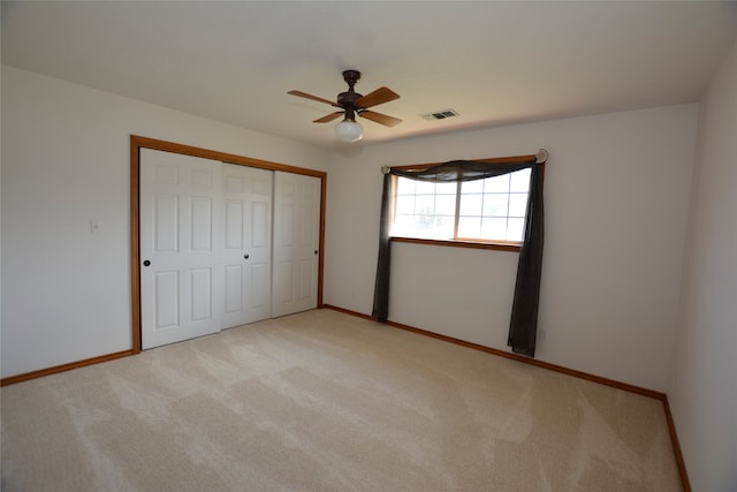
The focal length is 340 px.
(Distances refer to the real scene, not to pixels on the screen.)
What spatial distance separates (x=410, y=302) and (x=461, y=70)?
2.76 m

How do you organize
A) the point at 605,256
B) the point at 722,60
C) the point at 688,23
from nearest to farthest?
the point at 688,23
the point at 722,60
the point at 605,256

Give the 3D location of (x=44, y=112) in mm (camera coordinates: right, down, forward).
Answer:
(-2540, -1047, 2639)

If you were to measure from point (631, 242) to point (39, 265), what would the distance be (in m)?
4.88

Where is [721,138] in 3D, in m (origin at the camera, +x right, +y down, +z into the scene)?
(2.05, -0.62, 1.95)

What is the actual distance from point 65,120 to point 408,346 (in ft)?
12.3

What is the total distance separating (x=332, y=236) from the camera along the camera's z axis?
507cm

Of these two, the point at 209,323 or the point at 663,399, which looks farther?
the point at 209,323

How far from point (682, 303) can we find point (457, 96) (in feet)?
7.72

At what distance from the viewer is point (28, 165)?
8.50 feet

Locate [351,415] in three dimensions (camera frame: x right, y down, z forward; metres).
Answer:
(-0.12, 1.20, 2.39)

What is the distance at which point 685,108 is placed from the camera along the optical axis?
2654mm

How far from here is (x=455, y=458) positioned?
1998 millimetres

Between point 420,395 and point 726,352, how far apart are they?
182 cm

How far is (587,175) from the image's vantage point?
10.1 feet

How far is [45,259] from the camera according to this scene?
8.89 feet

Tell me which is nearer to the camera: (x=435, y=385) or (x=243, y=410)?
(x=243, y=410)

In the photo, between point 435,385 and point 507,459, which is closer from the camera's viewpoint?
point 507,459

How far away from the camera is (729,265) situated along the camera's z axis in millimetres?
1603

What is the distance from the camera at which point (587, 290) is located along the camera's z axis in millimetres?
3098

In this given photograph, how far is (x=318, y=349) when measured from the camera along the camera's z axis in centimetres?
353

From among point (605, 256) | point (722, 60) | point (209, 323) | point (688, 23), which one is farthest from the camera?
point (209, 323)

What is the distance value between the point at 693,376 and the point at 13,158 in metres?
4.84
